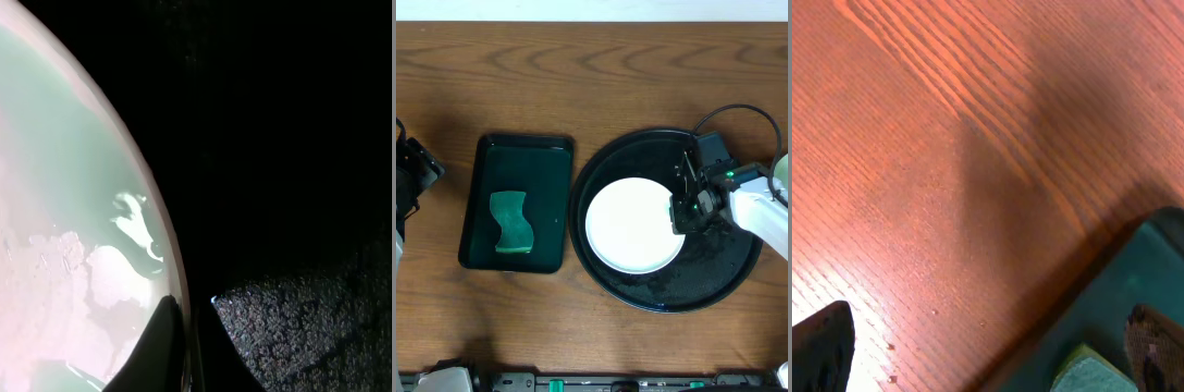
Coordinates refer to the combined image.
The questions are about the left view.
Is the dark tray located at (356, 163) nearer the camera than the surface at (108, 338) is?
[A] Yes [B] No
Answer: [A] Yes
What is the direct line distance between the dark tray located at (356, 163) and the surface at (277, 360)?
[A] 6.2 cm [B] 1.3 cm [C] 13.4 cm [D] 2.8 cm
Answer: [A] 6.2 cm
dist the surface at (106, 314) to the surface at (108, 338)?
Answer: 0.9 cm
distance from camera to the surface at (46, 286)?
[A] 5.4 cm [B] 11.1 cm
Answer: [B] 11.1 cm
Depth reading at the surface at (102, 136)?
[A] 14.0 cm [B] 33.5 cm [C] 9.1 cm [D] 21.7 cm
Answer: [C] 9.1 cm
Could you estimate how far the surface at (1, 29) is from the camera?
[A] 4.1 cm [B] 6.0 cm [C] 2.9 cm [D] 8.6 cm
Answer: [D] 8.6 cm
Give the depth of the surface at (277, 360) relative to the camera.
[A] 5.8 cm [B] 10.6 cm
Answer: [B] 10.6 cm
